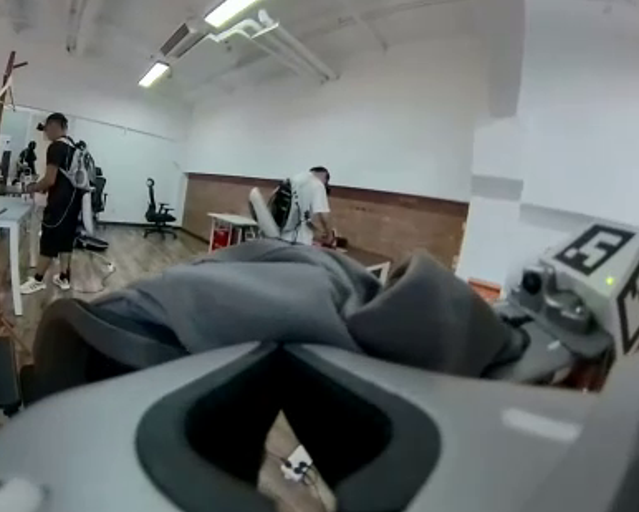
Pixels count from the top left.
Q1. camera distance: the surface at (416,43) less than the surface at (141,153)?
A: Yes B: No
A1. A

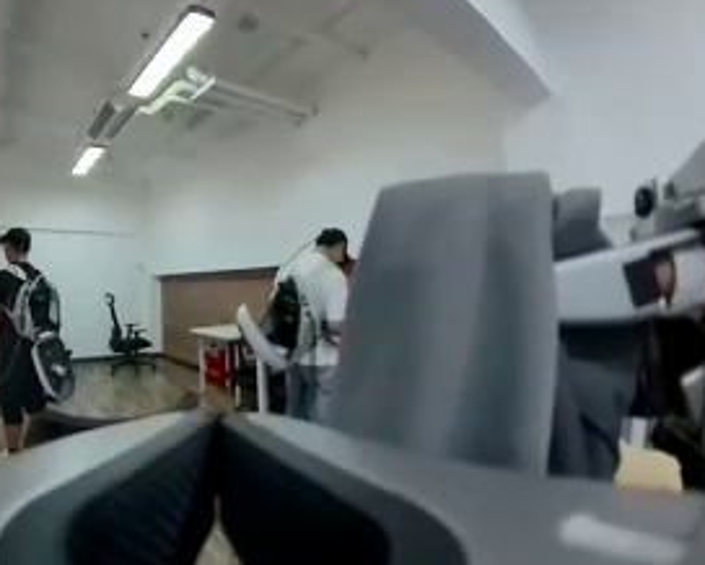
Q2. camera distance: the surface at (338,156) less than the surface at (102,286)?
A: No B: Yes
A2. B

